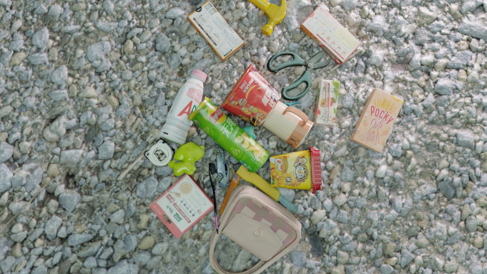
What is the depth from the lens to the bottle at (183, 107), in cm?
90.7
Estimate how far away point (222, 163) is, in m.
0.89
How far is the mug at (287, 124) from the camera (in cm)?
89.1
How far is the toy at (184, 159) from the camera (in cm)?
89.7
